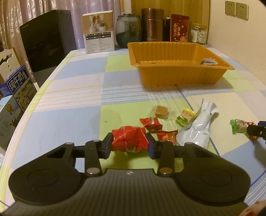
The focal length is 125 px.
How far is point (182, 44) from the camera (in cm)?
37.3
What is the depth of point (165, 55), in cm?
39.5
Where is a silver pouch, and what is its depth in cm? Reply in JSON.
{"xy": [198, 126], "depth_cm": 16.6}
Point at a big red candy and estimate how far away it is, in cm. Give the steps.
Pixel: (129, 140)
Edge pixels: (129, 152), (130, 125)
Span in the image = sqrt((130 - 129)^2 + (152 - 125)^2) = 27 px
Physical span ≈ 3.1 cm
Depth = focal length * physical span / span in the image = 125 * 3.1 / 27 = 14.4 cm
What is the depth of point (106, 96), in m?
0.264
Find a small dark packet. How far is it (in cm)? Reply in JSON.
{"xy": [209, 61], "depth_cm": 23.0}
